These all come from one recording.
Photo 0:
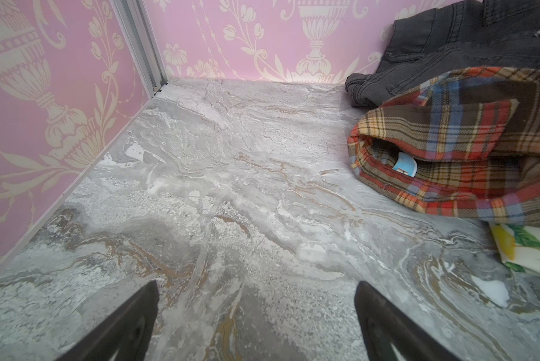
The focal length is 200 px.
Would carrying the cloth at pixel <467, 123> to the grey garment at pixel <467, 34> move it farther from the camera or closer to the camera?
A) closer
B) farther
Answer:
B)
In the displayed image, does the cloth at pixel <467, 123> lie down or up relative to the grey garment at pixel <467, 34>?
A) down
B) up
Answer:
A)
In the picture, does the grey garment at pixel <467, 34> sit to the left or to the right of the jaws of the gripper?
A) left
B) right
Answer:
B)
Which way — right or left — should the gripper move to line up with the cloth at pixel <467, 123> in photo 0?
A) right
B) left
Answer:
A)
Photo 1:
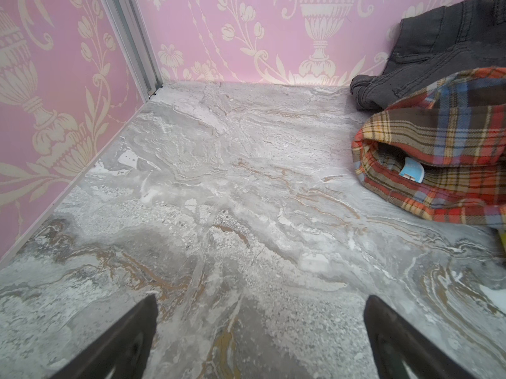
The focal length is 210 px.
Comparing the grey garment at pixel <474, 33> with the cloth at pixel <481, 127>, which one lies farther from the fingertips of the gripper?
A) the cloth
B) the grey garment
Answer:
B)
